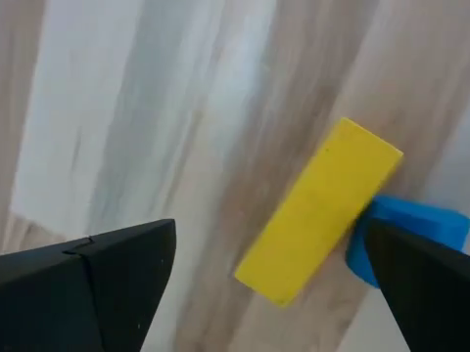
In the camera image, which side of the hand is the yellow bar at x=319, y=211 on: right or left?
right
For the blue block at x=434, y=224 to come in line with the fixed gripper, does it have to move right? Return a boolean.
False
